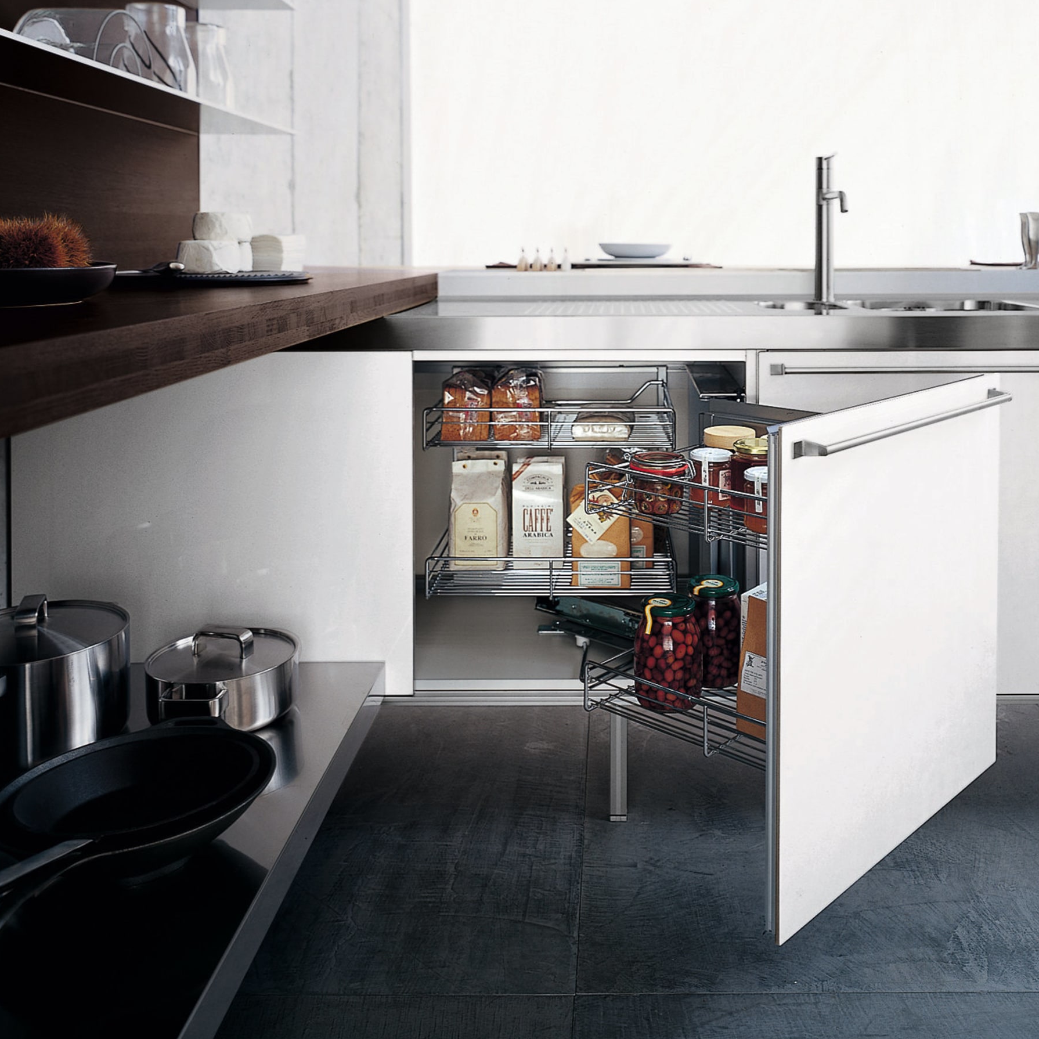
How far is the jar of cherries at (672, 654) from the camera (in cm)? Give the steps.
Edge pixels: (670, 596), (670, 711)
Actual size: about 19.3 cm
Apparent size = 711 - 596 = 115 px
Focal length: about 1230 px
Depth = focal length * actual size / apparent size = 1230 * 19.3 / 115 = 206.4 cm
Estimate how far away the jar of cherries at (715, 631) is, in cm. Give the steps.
Edge pixels: (714, 574), (722, 688)
Actual size: about 19.3 cm
Apparent size = sqrt((722 - 714)^2 + (688 - 574)^2) = 114 px
Depth = focal length * actual size / apparent size = 1230 * 19.3 / 114 = 208.2 cm
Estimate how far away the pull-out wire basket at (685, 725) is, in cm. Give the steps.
Edge pixels: (581, 675), (765, 745)
Actual size: about 34.2 cm
Apparent size = sqrt((765 - 581)^2 + (745 - 675)^2) = 197 px
Depth = focal length * actual size / apparent size = 1230 * 34.2 / 197 = 213.5 cm
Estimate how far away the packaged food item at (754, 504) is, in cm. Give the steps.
Edge pixels: (756, 465), (756, 533)
Actual size: about 10.6 cm
Apparent size = 533 - 465 = 68 px
Depth = focal length * actual size / apparent size = 1230 * 10.6 / 68 = 191.7 cm
